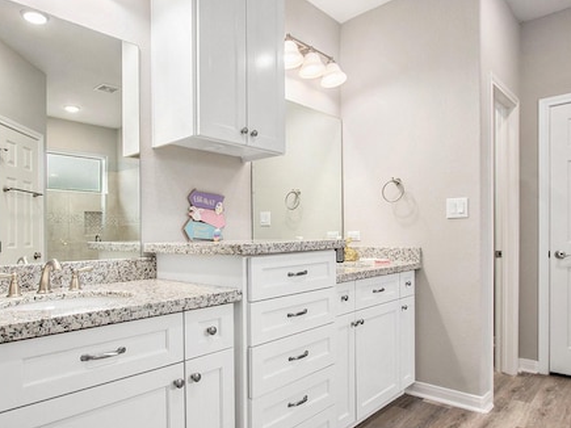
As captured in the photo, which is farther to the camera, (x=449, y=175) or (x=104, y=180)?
(x=449, y=175)

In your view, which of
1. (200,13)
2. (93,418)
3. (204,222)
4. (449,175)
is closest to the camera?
(93,418)

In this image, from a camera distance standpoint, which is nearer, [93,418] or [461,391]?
[93,418]

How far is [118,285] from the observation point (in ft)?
5.33

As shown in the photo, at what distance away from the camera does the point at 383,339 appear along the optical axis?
2.27m

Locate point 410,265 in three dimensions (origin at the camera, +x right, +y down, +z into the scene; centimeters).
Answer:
(78, 33, 255)

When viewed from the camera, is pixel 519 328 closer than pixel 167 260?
No

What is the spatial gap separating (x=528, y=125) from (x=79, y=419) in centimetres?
346

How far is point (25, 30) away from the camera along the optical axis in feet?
5.01

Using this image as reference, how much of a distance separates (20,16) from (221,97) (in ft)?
2.69

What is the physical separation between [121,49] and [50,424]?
1561mm

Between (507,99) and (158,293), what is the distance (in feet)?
9.28

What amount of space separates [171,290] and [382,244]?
1.80 meters

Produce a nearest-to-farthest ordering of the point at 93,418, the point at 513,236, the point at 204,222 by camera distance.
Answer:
the point at 93,418
the point at 204,222
the point at 513,236

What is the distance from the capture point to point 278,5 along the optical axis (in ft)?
7.01

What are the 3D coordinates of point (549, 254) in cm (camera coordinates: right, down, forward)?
(195, 31, 307)

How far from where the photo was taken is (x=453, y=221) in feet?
8.30

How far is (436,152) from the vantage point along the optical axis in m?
2.62

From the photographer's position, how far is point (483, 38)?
2.55 meters

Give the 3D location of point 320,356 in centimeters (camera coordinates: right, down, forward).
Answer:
(15, 63, 172)

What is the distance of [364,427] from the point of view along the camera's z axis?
7.08 ft

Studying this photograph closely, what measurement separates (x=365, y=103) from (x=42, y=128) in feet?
7.11

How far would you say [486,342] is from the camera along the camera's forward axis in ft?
8.01
